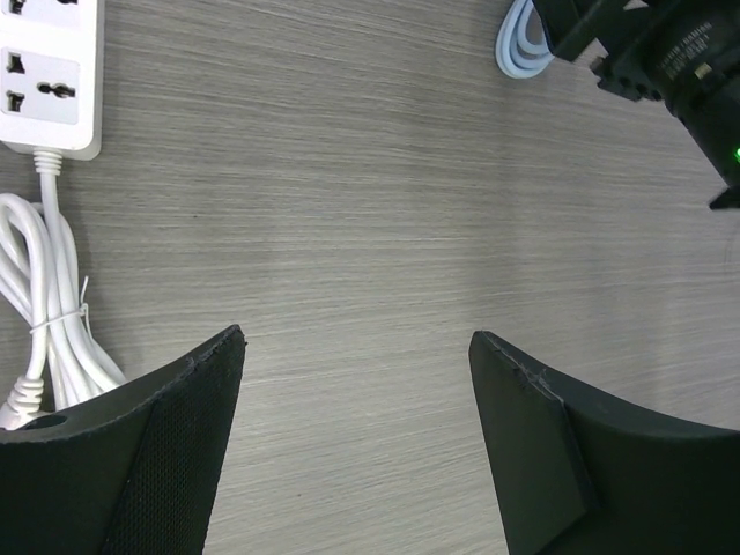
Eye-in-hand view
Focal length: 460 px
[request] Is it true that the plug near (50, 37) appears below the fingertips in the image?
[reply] no
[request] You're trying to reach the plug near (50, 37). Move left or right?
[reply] left
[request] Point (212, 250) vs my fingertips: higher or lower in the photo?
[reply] higher
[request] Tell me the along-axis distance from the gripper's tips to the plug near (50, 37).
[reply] approx. 17.1 cm
